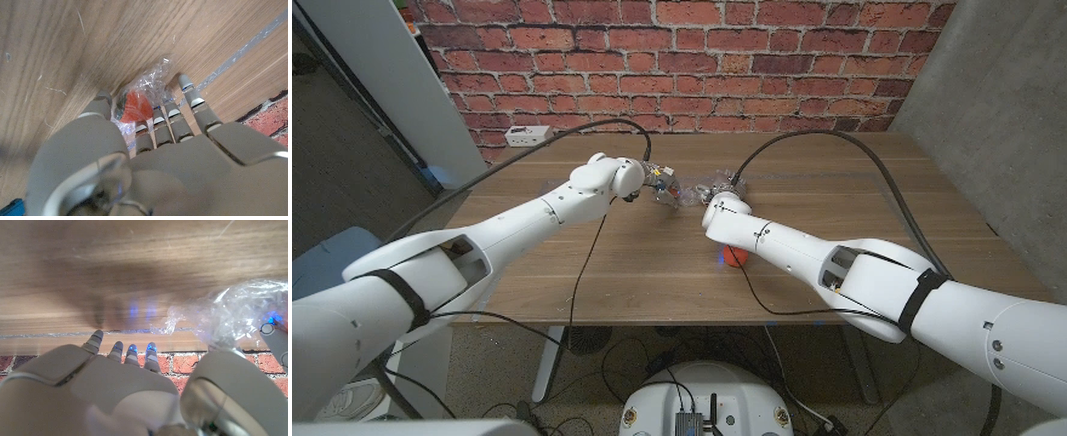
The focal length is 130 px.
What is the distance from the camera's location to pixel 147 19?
0.113 meters

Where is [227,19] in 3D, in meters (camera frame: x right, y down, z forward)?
(0.084, -0.082, 0.135)

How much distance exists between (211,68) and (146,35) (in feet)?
0.340

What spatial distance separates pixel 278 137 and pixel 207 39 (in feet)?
1.186

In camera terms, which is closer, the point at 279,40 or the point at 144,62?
the point at 144,62

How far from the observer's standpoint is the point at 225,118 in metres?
0.317

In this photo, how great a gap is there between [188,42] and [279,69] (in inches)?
8.40

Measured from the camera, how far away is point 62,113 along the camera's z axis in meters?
0.155

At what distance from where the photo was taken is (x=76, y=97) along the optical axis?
0.480ft

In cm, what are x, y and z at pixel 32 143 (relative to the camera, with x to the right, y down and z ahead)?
(-14.3, 4.2, 17.4)

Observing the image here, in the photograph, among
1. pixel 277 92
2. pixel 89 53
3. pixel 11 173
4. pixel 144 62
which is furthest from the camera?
pixel 277 92

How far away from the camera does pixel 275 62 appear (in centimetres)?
21.2

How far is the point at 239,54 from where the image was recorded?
0.175m

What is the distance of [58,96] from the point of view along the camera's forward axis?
0.138m

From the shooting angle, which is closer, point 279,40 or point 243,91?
point 279,40

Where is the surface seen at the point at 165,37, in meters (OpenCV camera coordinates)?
(0.021, -0.062, 0.129)

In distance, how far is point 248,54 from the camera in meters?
0.180

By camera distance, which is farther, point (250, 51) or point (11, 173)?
point (11, 173)

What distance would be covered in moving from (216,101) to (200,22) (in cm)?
15.1

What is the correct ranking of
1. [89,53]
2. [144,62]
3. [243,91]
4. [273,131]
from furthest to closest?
[273,131] > [243,91] > [144,62] > [89,53]

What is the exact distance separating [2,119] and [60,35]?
4.18 inches

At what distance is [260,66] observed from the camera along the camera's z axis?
0.207 m
